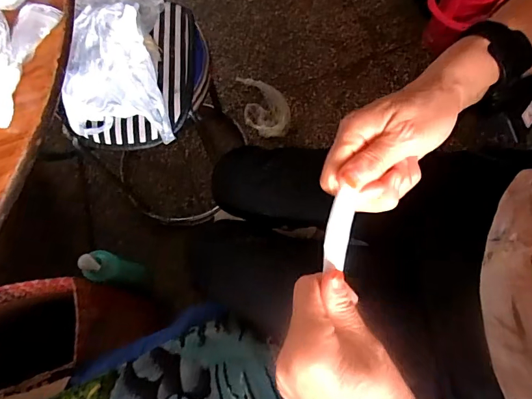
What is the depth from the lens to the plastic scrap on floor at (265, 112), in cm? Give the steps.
Edges: (263, 81), (263, 138)
True size across the line of sight: about 17.3 cm
Size in pixels = 138 - 81 = 57 px
Focal length: about 390 px
Depth = focal length * true size / size in pixels = 390 * 17.3 / 57 = 118.4 cm
